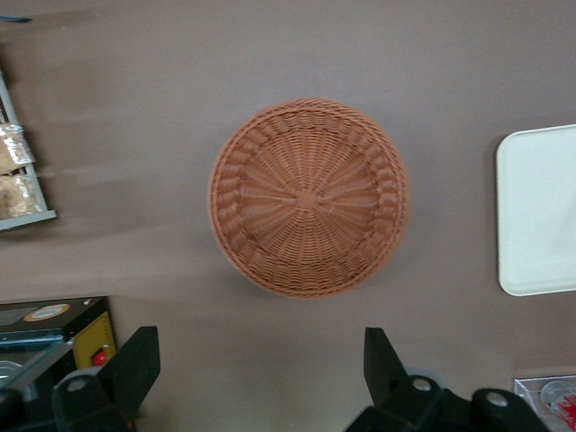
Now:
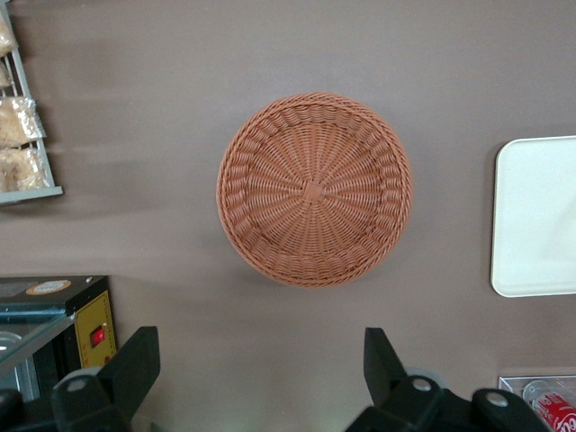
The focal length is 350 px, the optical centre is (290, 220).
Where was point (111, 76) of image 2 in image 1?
[96, 95]
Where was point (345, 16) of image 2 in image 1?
[328, 18]
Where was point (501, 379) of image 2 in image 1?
[516, 381]
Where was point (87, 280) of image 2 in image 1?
[86, 302]
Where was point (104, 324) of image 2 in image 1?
[105, 346]
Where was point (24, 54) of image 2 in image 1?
[9, 80]
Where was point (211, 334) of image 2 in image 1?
[214, 349]
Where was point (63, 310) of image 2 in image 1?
[60, 336]
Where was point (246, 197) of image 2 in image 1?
[239, 209]
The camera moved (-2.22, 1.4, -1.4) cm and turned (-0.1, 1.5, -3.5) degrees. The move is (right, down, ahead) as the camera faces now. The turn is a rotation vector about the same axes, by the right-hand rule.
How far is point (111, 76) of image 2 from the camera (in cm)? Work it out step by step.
In image 1: (96, 95)
Lens distortion: small
With the camera's turn undone = (96, 95) rotated by (0.1, -1.5, 3.5) degrees = (92, 80)
Disparity in x = 92 - 111 = -19 px
Pixels from centre = 92 - 290 = -198 px
Depth = (focal length * move right - pixels from centre * move ahead) / disparity = (350 * (-2.22) - (-198) * (-1.4)) / (-19) = (-777 - 277.2) / (-19) = -1054.2 / (-19) = 55.5 cm
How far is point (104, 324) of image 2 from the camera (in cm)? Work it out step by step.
In image 1: (105, 346)
Lens distortion: small
With the camera's turn undone = (105, 346) rotated by (0.1, -1.5, 3.5) degrees = (86, 335)
Disparity in x = 86 - 104 = -18 px
Pixels from centre = 86 - 290 = -204 px
Depth = (focal length * move right - pixels from centre * move ahead) / disparity = (350 * (-2.22) - (-204) * (-1.4)) / (-18) = (-777 - 285.6) / (-18) = -1062.6 / (-18) = 59.0 cm
